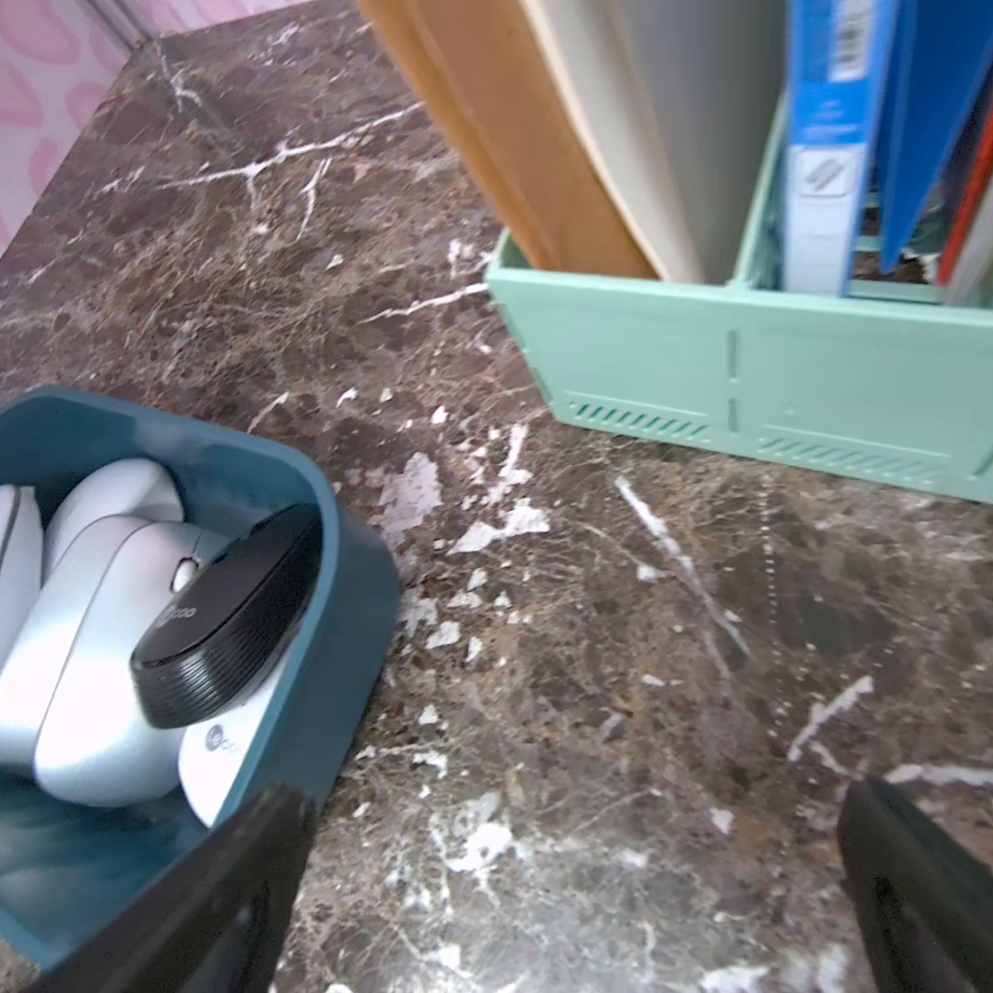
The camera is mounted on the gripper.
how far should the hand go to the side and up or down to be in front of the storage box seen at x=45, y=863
198 millimeters to the left, 120 millimeters down
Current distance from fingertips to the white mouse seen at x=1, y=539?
Roughly 311 millimeters
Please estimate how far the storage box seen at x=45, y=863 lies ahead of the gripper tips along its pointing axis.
Roughly 66 millimeters
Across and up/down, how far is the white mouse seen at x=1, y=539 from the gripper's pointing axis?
264 millimeters to the left, 43 millimeters down
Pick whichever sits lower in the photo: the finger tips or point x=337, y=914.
Point x=337, y=914
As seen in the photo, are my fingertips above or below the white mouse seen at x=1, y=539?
Below
